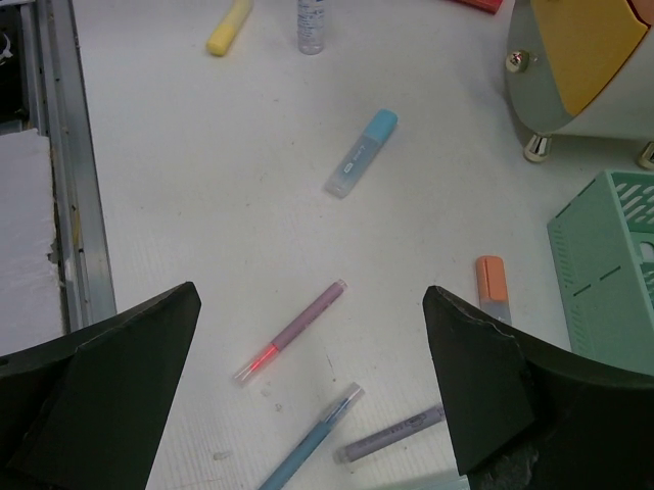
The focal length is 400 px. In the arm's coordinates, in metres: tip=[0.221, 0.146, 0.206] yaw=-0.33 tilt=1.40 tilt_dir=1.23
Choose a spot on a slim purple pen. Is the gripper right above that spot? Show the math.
Slim purple pen: at (305, 319)
Going straight down, the gripper lands at: (304, 389)
Offset right in the picture ≈ -0.001 m
Offset up in the picture ≈ 0.056 m
Picture right, in the arm's axes = (cos(yaw), sin(yaw)) = (cos(-0.33), sin(-0.33)) = (0.946, -0.324)
Picture up, in the arm's axes = (-sin(yaw), cos(yaw)) = (0.324, 0.946)
Move = offset right × picture right + offset up × picture up = -0.001 × (0.946, -0.324) + 0.056 × (0.324, 0.946) = (0.017, 0.053) m
Target = tip + move = (0.221, 0.146) + (0.017, 0.053) = (0.238, 0.199) m
Distance to move = √(0.017² + 0.053²) = 0.056 m
Lined up (within 0.02 m)? 0.056 ≥ 0.02, so no
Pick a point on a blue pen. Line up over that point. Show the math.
Blue pen: at (348, 173)
Going straight down, the gripper lands at: (304, 389)
Offset right in the picture ≈ 0.036 m
Offset up in the picture ≈ 0.206 m
Picture right, in the arm's axes = (cos(yaw), sin(yaw)) = (cos(-0.33), sin(-0.33)) = (0.946, -0.324)
Picture up, in the arm's axes = (-sin(yaw), cos(yaw)) = (0.324, 0.946)
Move = offset right × picture right + offset up × picture up = 0.036 × (0.946, -0.324) + 0.206 × (0.324, 0.946) = (0.101, 0.183) m
Target = tip + move = (0.221, 0.146) + (0.101, 0.183) = (0.322, 0.329) m
Distance to move = √(0.101² + 0.183²) = 0.209 m
Lined up to begin with (within 0.02 m)? 0.209 ≥ 0.02, so no
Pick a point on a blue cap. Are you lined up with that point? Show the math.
Blue cap: at (382, 125)
Going straight down, the gripper lands at: (304, 389)
Offset right in the picture ≈ 0.072 m
Offset up in the picture ≈ 0.266 m
Picture right, in the arm's axes = (cos(yaw), sin(yaw)) = (cos(-0.33), sin(-0.33)) = (0.946, -0.324)
Picture up, in the arm's axes = (-sin(yaw), cos(yaw)) = (0.324, 0.946)
Move = offset right × picture right + offset up × picture up = 0.072 × (0.946, -0.324) + 0.266 × (0.324, 0.946) = (0.154, 0.228) m
Target = tip + move = (0.221, 0.146) + (0.154, 0.228) = (0.375, 0.374) m
Distance to move = √(0.154² + 0.228²) = 0.275 m
Lined up (within 0.02 m)? 0.275 ≥ 0.02, so no
